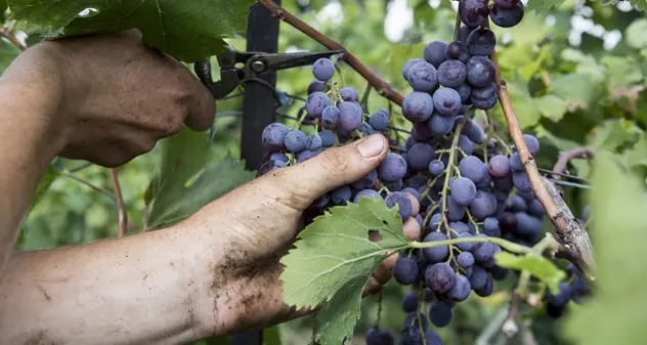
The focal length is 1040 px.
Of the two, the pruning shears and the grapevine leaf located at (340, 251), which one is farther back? The pruning shears.
